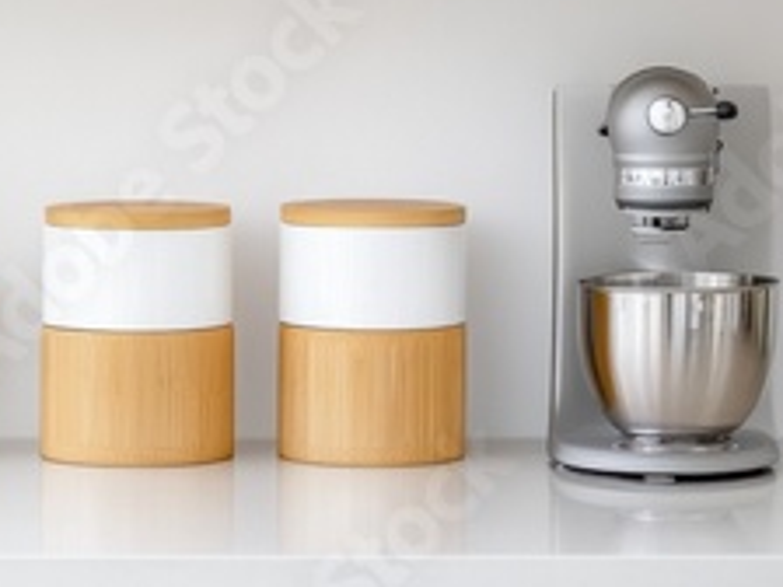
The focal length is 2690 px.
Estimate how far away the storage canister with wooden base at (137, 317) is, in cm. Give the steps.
Edges: (137, 200), (137, 467)
Actual size ≈ 21.5 cm
Apparent size = 467 - 200 = 267 px
Depth = focal length · actual size / apparent size = 2690 · 21.5 / 267 = 216.6 cm
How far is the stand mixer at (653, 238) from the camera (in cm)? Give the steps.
Edges: (656, 68), (664, 481)
Actual size ≈ 32.5 cm
Apparent size = √((664 - 656)² + (481 - 68)²) = 413 px
Depth = focal length · actual size / apparent size = 2690 · 32.5 / 413 = 211.7 cm
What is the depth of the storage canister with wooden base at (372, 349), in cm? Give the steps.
Edges: (372, 198), (372, 467)
Actual size ≈ 21.7 cm
Apparent size = 467 - 198 = 269 px
Depth = focal length · actual size / apparent size = 2690 · 21.7 / 269 = 217.0 cm
